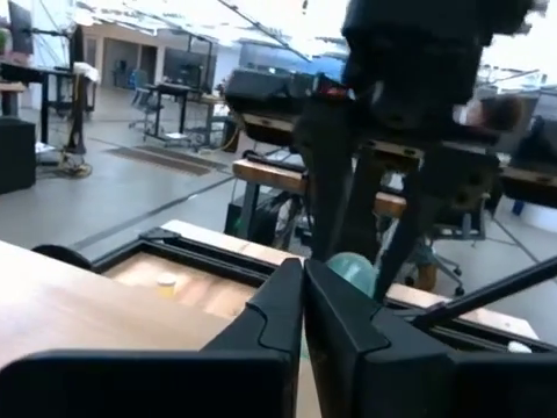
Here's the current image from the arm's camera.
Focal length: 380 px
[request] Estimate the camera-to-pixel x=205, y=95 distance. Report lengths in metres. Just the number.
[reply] 5.21
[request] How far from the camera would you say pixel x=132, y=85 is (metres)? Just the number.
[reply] 5.22
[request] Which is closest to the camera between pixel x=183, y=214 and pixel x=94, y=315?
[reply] pixel x=94, y=315
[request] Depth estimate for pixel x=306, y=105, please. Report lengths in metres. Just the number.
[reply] 0.20
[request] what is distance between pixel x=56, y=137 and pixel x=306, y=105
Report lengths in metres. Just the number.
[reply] 4.73
